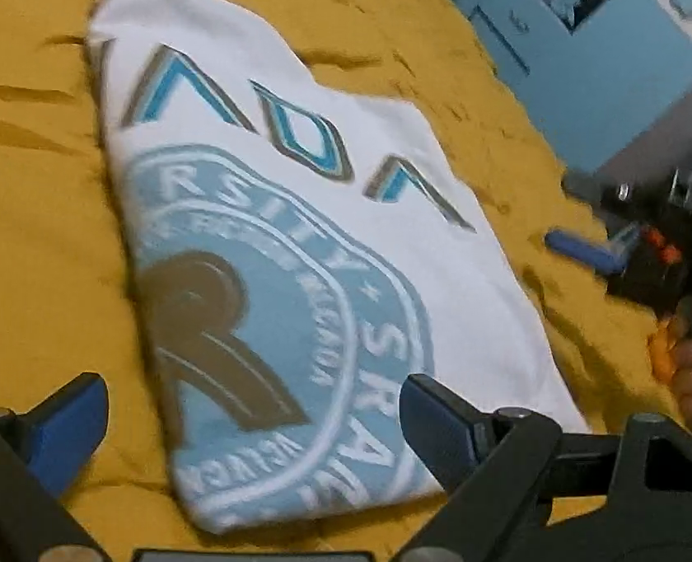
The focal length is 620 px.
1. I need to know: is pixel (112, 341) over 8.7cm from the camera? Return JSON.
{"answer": true}
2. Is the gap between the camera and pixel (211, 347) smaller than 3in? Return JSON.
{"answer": false}
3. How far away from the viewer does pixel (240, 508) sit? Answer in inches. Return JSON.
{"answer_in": 6.8}
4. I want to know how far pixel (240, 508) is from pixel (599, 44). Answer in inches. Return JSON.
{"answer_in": 74.8}
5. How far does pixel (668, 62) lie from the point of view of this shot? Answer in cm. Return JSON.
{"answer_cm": 154.6}
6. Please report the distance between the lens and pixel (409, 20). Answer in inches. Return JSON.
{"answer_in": 30.6}
